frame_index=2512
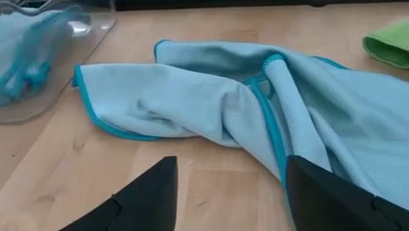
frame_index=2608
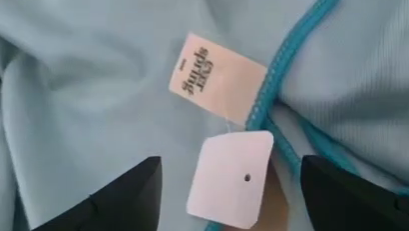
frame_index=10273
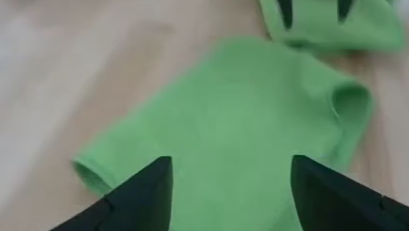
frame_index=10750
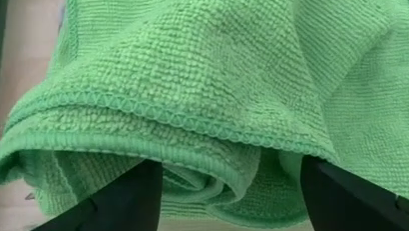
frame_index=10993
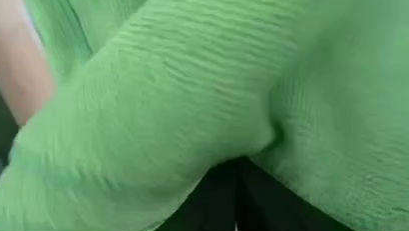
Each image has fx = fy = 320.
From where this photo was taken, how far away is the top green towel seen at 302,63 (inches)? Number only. 3.8
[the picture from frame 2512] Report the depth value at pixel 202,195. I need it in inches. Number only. 8.6
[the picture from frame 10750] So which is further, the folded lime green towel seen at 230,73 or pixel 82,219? folded lime green towel seen at 230,73
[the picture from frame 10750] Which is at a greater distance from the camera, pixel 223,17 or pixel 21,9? pixel 21,9
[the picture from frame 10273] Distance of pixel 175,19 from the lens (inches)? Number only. 14.9
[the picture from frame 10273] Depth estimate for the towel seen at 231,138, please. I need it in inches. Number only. 9.9
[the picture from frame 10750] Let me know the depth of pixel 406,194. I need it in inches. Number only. 5.7
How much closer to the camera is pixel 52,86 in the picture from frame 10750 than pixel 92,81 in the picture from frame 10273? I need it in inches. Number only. 8.4
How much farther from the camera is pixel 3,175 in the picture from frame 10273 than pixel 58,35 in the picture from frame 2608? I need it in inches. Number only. 1.6
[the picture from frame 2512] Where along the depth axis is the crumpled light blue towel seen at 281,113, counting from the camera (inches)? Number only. 9.0
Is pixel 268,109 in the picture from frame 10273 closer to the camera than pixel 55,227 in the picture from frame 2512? No.
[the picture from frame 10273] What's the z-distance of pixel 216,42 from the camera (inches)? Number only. 13.6
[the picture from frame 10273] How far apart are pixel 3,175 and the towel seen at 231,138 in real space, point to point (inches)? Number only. 6.6
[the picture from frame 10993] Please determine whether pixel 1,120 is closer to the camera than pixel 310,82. No.
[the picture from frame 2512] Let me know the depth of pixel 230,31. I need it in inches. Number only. 15.5
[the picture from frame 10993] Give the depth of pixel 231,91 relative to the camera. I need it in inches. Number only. 3.5
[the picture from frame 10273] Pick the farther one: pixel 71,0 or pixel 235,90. pixel 71,0
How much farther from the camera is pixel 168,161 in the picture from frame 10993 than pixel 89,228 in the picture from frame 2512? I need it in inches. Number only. 1.2
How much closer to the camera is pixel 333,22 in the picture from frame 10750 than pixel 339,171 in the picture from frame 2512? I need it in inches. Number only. 2.5
